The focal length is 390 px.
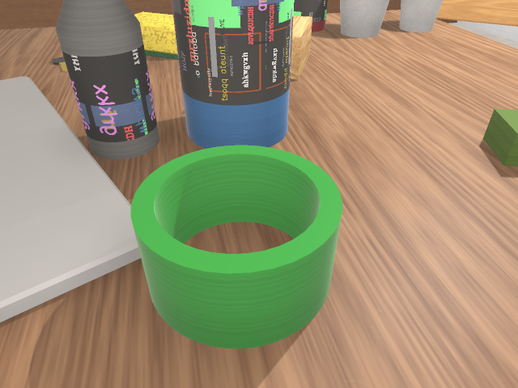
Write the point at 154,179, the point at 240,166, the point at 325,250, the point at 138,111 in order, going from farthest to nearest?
the point at 138,111 > the point at 240,166 > the point at 154,179 > the point at 325,250

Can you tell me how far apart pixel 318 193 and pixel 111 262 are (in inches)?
4.39

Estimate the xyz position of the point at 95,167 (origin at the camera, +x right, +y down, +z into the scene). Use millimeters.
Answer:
(-113, -18, 266)

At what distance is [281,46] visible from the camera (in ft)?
0.897

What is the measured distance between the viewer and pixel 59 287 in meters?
0.187

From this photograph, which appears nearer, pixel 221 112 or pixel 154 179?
pixel 154 179

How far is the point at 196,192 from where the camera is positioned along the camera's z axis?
0.701ft

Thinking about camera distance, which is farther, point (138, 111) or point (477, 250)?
point (138, 111)

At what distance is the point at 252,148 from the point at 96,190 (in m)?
0.105

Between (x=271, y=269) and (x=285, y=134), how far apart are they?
0.202 metres

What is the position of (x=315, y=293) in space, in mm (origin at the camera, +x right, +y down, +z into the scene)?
(25, 44, 170)

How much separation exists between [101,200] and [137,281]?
65mm

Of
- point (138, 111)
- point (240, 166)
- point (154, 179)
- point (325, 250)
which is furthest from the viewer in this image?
point (138, 111)

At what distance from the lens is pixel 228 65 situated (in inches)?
10.44

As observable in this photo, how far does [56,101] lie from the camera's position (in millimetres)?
388

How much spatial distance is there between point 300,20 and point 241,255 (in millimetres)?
399

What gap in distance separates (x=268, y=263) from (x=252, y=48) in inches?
6.70

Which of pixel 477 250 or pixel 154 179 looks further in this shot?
pixel 477 250

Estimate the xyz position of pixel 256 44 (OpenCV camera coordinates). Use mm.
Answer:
(-2, -100, 260)

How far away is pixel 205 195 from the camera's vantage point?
218 millimetres

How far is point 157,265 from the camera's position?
0.154 m

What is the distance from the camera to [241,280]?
0.468ft

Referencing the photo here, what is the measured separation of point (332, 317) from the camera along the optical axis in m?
0.182
